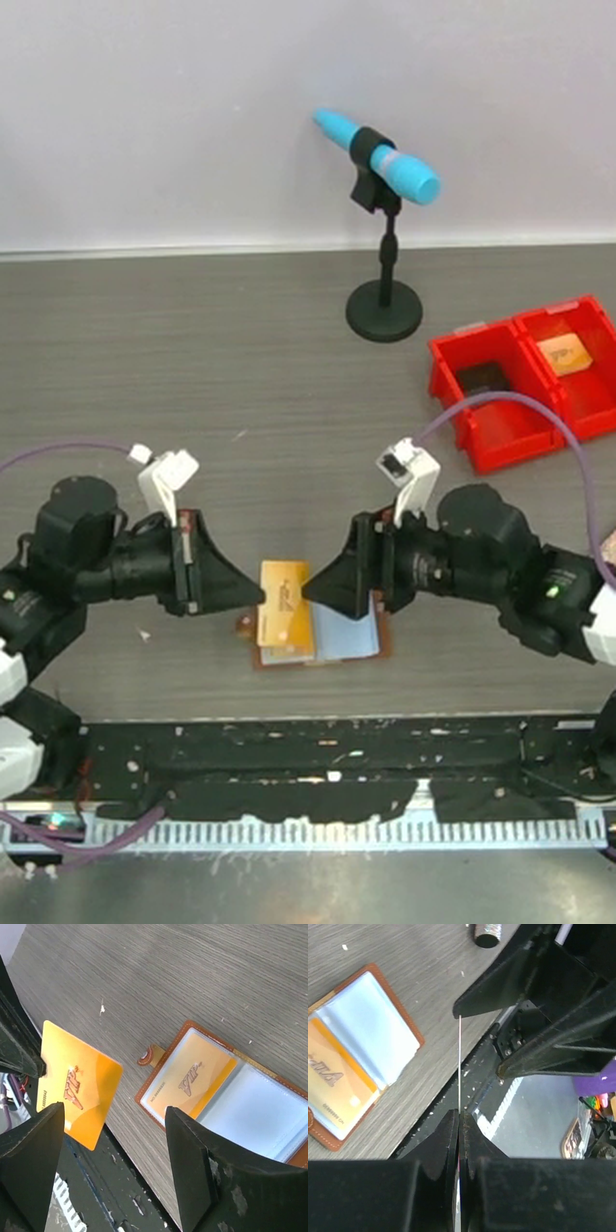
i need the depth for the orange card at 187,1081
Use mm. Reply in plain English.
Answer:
Looks like 265 millimetres.
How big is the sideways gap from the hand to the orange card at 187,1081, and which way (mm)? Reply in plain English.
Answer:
Roughly 70 millimetres to the right.
